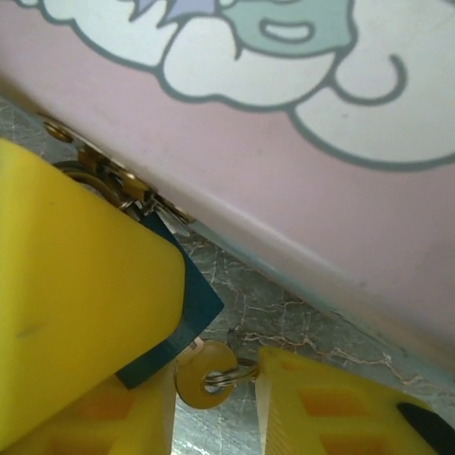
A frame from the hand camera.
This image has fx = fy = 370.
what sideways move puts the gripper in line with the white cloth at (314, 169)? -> not in this picture
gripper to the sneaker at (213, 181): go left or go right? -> not found
